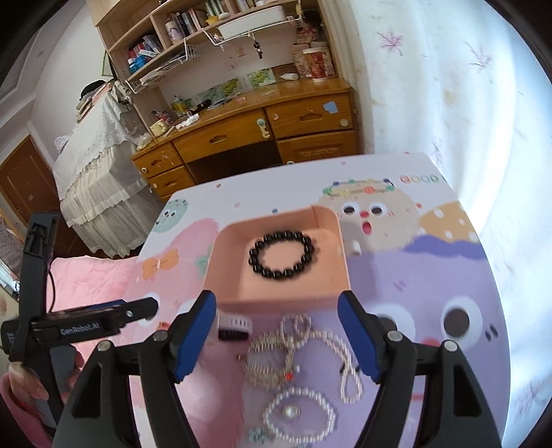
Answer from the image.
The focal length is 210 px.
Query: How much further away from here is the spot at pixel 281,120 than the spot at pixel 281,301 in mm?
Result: About 536 mm
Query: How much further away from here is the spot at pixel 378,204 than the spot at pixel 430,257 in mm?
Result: About 84 mm
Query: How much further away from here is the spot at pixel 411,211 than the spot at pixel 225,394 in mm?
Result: About 86 mm
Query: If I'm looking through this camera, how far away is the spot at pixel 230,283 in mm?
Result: About 292 mm
